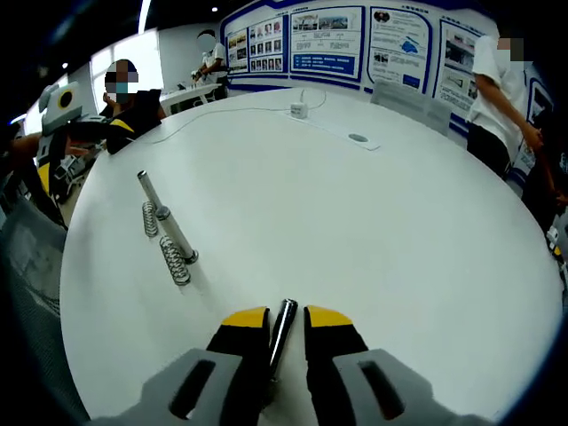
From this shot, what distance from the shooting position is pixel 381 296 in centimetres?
12.6

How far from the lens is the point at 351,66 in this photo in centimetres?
152.0

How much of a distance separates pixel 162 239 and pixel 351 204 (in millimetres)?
206

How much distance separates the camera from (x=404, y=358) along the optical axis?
0.088 metres

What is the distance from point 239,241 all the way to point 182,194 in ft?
0.374

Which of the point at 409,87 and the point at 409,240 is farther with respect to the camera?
the point at 409,87

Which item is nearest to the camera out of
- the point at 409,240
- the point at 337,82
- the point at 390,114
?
the point at 409,240

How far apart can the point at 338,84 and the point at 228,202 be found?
2401 mm

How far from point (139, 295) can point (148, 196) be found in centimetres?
10.8

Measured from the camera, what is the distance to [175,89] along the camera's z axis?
2.458m

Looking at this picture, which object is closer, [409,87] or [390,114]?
[390,114]

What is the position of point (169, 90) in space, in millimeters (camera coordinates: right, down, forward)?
(-2649, -2882, 2818)

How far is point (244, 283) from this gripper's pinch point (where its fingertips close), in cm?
4.0

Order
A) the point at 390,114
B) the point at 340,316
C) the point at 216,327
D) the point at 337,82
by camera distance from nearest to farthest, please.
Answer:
the point at 340,316, the point at 216,327, the point at 390,114, the point at 337,82

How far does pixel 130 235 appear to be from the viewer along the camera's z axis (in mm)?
163

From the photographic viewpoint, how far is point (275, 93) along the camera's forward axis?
726 millimetres

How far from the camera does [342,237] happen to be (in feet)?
0.549

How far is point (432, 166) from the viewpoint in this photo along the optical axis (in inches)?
11.38

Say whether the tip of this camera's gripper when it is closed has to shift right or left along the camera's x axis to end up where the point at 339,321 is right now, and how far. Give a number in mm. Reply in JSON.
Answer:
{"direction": "right", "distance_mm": 23}

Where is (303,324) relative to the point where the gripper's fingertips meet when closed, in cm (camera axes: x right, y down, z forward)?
(0.7, 1.1, -1.1)

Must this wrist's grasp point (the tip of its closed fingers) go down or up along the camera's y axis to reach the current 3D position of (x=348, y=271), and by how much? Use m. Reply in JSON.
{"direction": "up", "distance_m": 0.019}

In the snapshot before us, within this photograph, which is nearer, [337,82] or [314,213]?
[314,213]

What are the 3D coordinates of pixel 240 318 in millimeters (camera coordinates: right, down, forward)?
(-25, 53, 88)

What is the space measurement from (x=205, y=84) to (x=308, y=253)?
2.769 meters

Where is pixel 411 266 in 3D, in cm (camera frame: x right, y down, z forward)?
(11.6, 4.4, 14.3)

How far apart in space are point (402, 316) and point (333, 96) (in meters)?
0.914

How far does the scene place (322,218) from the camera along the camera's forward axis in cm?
18.3
